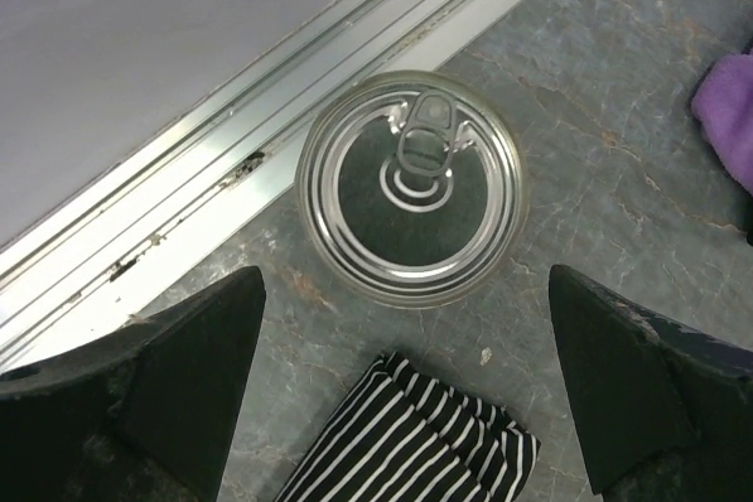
[request] If someone slid the purple cloth at (749,105) over to the striped cloth at (416,447), would it travel up or down in the frame?
A) down
B) up
[reply] A
[request] Looking across the image horizontally, which side of the gripper fingers is the purple cloth at (749,105) on?
A) left
B) right
[reply] B
[request] hey, in this photo is the striped cloth at (416,447) on the left or right side of the purple cloth at (749,105)?
A) left
B) right
[reply] A
[request] would the gripper's fingertips end up beyond the purple cloth at (749,105) after going 12 cm forward?
A) No
B) Yes
[reply] A
